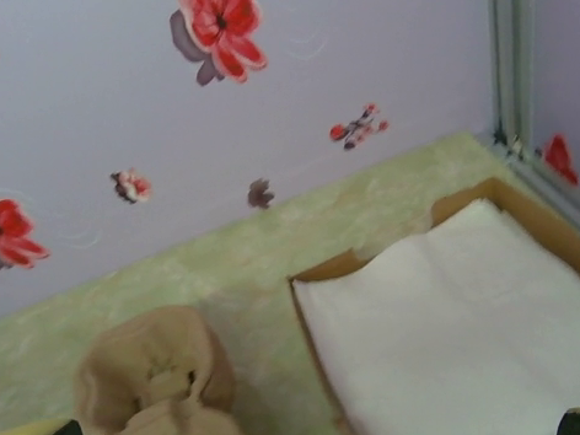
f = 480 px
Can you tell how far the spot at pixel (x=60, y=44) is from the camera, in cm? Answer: approx. 45.5 cm
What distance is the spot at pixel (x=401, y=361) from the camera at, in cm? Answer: approx. 33.7 cm
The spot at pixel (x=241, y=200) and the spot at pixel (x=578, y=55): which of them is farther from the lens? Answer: the spot at pixel (x=241, y=200)
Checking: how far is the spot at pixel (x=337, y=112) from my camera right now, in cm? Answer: approx. 54.6 cm
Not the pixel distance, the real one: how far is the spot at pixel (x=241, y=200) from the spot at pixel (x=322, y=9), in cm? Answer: approx. 23.1 cm
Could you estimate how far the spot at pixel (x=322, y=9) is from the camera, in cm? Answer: approx. 48.2 cm
